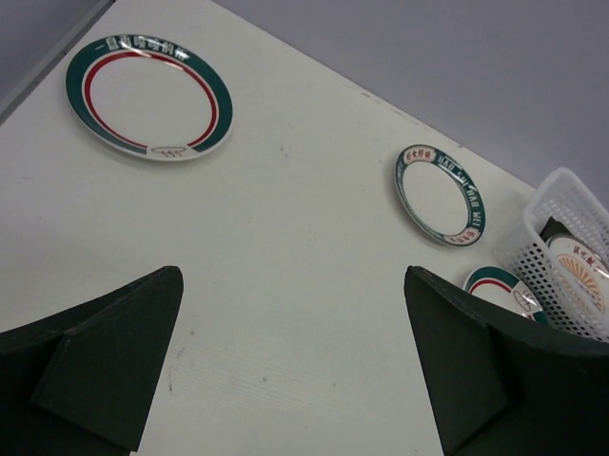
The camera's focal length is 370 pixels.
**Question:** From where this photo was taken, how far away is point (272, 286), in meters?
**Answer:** 0.445

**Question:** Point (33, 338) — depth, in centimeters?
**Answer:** 7.6

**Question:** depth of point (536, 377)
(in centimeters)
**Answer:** 6.6

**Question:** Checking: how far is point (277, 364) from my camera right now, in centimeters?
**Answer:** 40.8

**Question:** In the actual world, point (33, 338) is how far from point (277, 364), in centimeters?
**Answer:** 35.5

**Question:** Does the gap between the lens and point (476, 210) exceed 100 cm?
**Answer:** no

